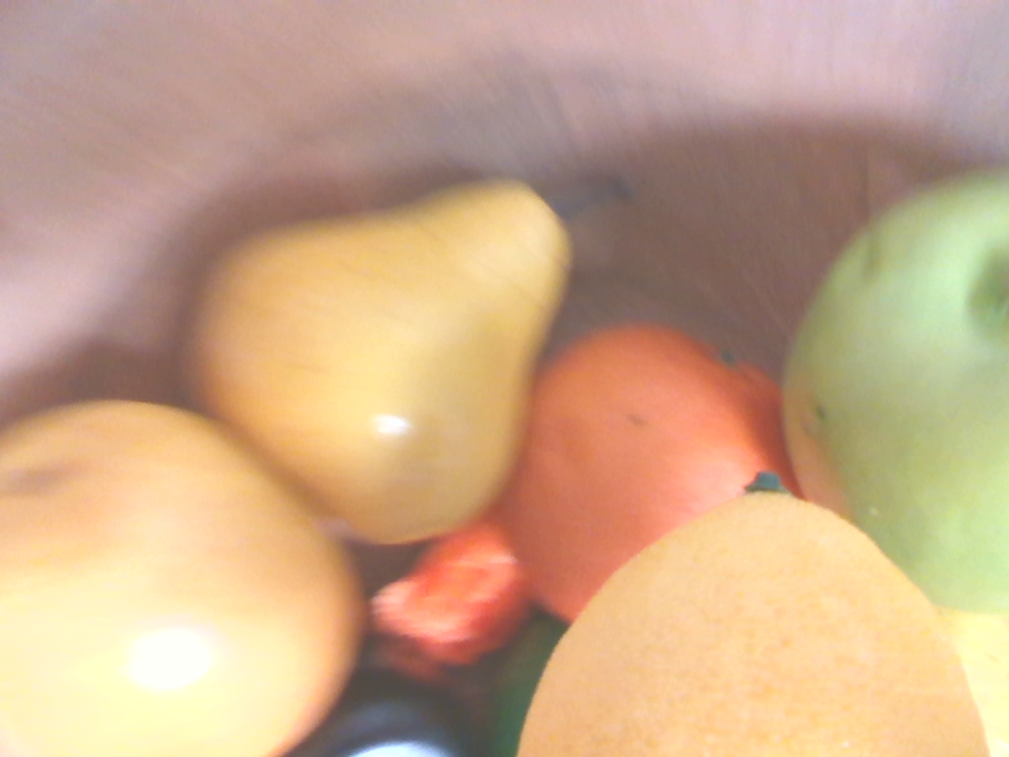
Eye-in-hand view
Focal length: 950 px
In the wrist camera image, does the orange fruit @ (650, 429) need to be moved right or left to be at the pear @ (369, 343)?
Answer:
left
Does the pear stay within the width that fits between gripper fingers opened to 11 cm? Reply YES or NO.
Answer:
YES
